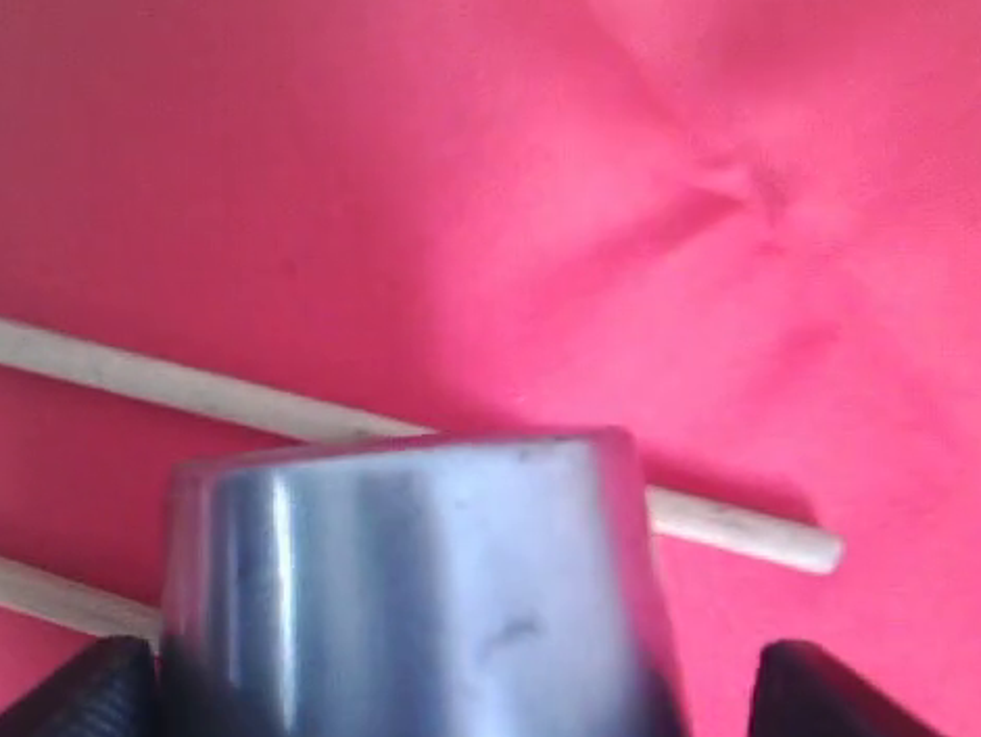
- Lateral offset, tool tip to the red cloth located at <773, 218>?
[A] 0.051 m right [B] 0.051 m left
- A
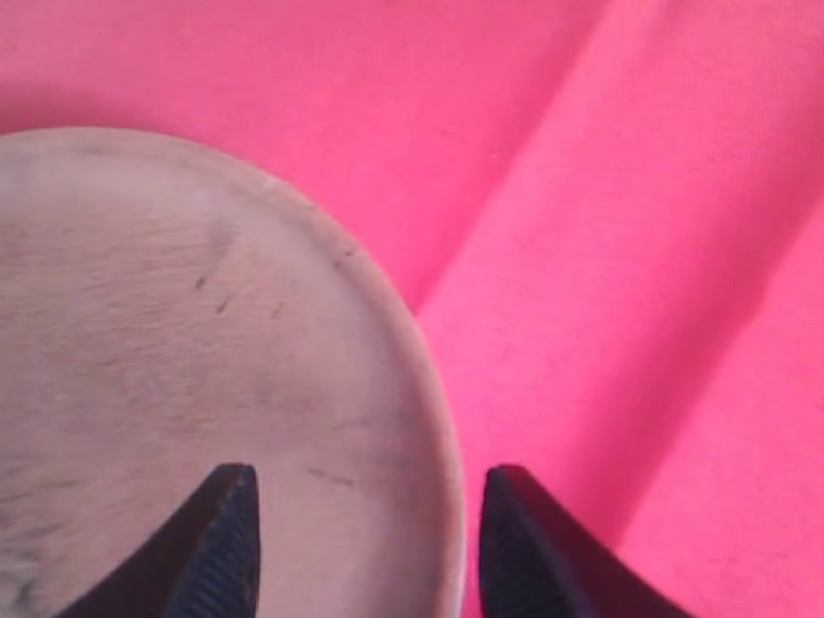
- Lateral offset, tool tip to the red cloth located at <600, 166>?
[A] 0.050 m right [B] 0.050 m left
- A
